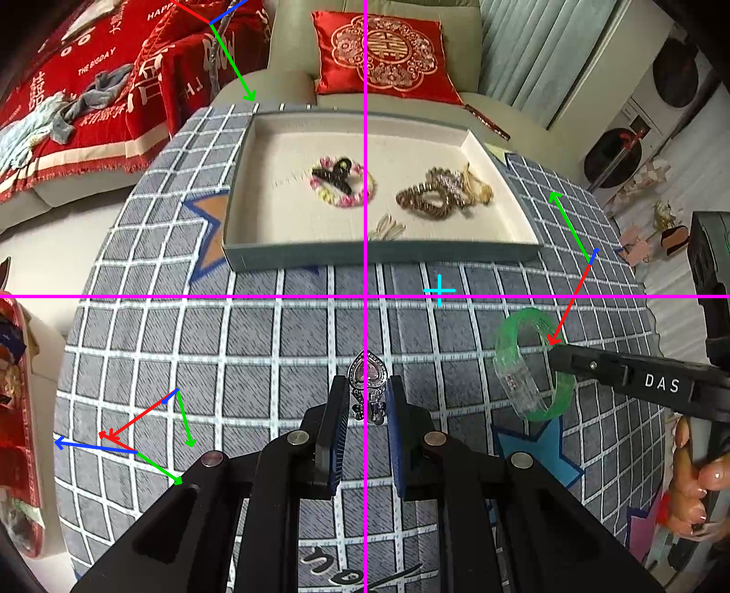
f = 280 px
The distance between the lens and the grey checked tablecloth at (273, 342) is 0.189 metres.
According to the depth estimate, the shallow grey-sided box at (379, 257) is 0.221 metres from the camera.
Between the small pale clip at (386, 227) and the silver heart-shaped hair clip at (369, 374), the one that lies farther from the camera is the small pale clip.
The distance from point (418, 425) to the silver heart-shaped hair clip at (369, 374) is 0.049 metres.
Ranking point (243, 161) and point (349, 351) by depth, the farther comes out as point (243, 161).
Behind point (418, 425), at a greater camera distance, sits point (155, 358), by 0.082 metres.
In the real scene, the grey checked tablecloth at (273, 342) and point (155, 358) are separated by 0.097 metres, point to point.
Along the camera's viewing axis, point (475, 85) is 0.765 metres out.
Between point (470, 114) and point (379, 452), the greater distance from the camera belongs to point (470, 114).
